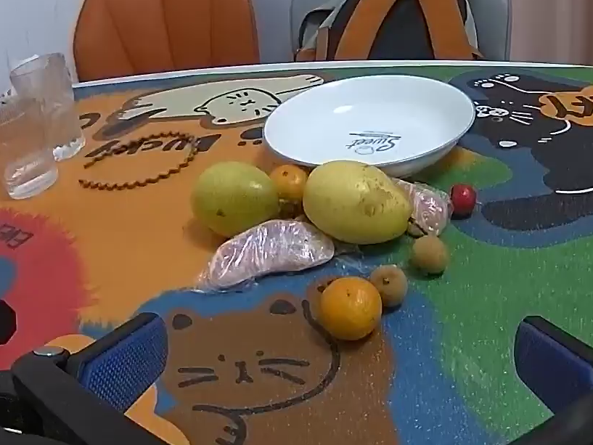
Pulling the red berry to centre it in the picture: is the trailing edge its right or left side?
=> right
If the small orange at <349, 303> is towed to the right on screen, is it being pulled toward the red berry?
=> yes
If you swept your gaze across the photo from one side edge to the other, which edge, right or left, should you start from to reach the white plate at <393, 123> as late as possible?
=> left
